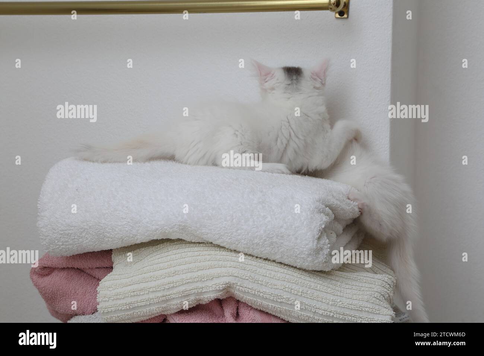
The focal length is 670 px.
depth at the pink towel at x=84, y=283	871 mm.
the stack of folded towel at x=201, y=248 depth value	801 mm.
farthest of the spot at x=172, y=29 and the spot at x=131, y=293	The spot at x=172, y=29.
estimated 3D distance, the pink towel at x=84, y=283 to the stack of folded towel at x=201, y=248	180 mm.
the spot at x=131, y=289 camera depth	790 mm.
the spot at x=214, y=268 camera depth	775 mm.
